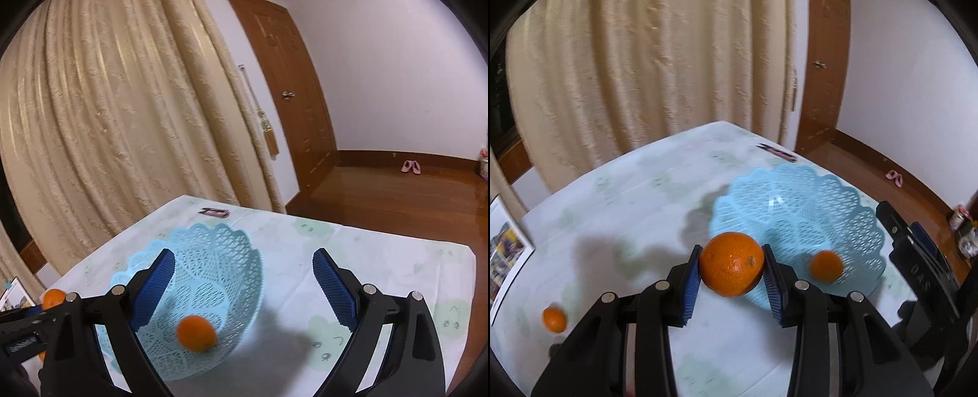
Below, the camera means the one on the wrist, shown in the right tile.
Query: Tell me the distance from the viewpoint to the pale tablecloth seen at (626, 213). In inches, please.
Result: 11.0 in.
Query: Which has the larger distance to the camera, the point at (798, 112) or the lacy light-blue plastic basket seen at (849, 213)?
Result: The point at (798, 112).
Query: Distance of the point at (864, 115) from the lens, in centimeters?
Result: 162.9 cm.
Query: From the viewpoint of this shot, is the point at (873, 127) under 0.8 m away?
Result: No.
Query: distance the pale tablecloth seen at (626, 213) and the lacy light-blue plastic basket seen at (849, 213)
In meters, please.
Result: 0.349 m.
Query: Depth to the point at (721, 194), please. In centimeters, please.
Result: 30.9 cm.
